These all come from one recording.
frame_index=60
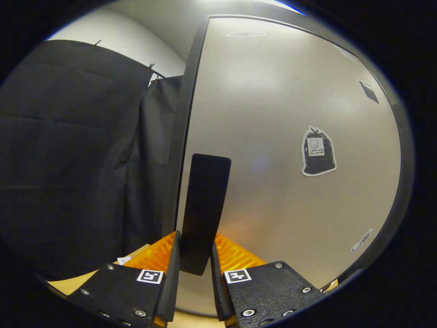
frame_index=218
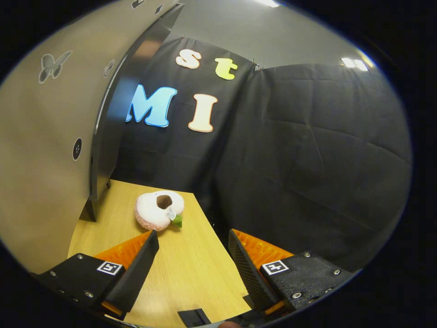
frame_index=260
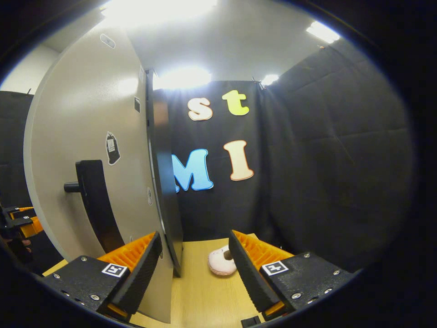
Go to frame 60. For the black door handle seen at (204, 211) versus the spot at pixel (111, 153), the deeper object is the spot at pixel (111, 153).
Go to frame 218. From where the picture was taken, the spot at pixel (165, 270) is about 273 millimeters away.
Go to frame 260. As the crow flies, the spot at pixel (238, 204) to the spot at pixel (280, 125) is 675 millimeters.
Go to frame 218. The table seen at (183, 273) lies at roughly 284 millimeters from the camera.
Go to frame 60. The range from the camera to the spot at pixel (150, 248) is 87 millimeters.
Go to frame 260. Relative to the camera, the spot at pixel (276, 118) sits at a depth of 961 millimeters.
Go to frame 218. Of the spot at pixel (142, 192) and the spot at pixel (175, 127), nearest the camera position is the spot at pixel (142, 192).
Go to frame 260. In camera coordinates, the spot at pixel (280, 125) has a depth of 933 millimeters.
